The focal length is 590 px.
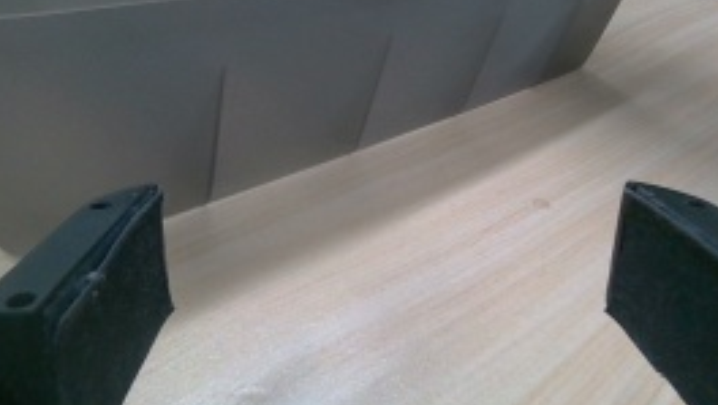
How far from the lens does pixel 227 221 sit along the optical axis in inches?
6.79

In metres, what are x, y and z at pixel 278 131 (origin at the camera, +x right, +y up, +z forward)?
(-0.024, 0.021, 0.172)

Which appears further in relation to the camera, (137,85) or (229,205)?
(229,205)

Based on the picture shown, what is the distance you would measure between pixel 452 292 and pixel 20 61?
0.406 ft

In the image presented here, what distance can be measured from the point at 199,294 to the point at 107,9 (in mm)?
74

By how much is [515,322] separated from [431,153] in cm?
7.5

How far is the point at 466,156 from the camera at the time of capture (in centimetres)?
22.7

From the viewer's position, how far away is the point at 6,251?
14.3 centimetres

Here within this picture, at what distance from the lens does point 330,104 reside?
0.588ft

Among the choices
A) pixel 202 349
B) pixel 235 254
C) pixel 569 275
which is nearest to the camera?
pixel 202 349

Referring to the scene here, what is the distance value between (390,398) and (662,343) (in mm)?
73

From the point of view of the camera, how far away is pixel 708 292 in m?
0.076

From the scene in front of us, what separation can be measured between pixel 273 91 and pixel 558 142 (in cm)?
14.1

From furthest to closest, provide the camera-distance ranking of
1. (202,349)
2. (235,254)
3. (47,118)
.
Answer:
(235,254) > (202,349) > (47,118)

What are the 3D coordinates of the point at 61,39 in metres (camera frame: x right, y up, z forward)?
(-0.057, 0.031, 0.110)

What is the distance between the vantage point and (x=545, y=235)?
0.664 feet

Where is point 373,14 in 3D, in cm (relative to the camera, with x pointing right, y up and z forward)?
(0.4, 5.2, 16.3)

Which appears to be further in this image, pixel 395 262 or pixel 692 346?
pixel 395 262

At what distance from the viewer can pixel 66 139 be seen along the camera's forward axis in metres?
0.127

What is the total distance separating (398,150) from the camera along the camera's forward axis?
218mm

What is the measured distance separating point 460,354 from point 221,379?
6.2 centimetres

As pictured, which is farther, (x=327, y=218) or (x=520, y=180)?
(x=520, y=180)

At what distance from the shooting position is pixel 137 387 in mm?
130
